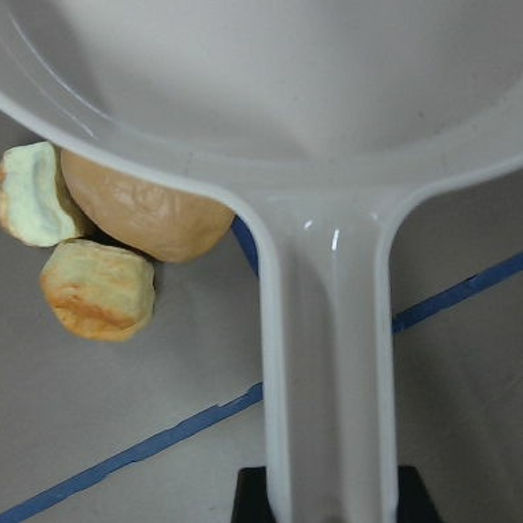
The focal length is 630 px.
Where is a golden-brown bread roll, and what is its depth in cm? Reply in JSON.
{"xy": [170, 223], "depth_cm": 30.6}
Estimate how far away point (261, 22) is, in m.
0.209
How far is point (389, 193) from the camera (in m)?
0.156
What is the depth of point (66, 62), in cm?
19.9
